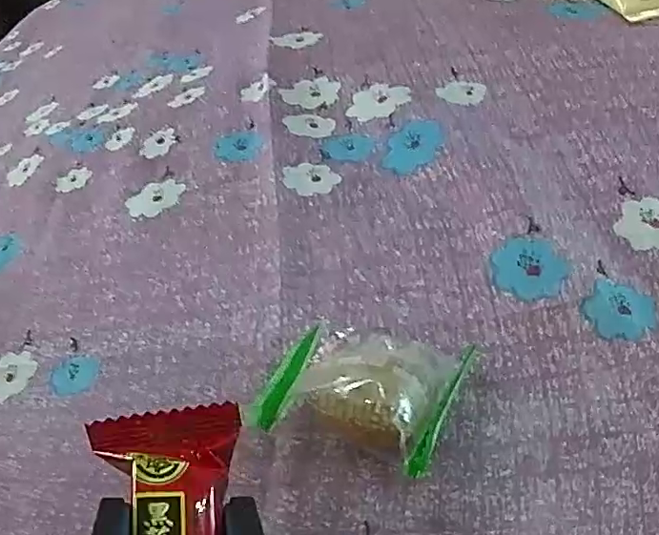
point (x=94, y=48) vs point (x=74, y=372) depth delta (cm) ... 23.6
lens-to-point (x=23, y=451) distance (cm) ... 16.2
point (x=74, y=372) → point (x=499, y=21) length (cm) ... 25.1
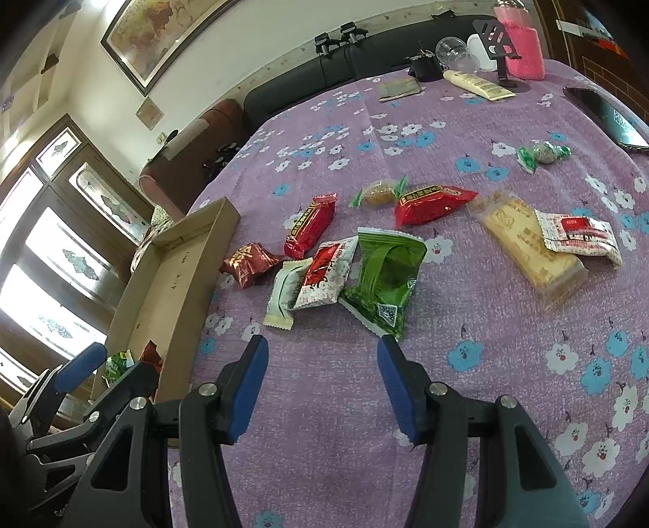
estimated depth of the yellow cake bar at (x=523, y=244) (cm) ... 11.4
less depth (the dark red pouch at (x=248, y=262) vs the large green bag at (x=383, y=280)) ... large green bag
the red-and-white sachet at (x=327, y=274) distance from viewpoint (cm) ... 16.7
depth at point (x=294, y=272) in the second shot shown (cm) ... 17.8
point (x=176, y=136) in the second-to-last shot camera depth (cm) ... 26.6
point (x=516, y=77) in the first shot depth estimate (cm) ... 23.1
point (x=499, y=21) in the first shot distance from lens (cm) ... 26.9
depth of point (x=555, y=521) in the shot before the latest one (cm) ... 11.5
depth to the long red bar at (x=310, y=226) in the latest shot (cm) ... 21.2
